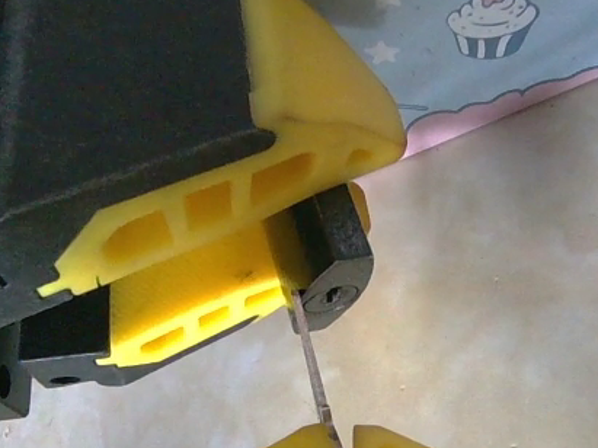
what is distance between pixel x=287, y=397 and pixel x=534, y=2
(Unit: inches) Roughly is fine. 4 inches
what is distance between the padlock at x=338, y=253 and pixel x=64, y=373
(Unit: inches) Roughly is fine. 3 inches
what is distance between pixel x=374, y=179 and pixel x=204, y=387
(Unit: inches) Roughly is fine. 3 inches
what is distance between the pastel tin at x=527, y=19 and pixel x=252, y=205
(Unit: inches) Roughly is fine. 3 inches
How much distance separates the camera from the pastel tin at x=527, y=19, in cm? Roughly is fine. 12 centimetres
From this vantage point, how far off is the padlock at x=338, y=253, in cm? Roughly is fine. 10 centimetres
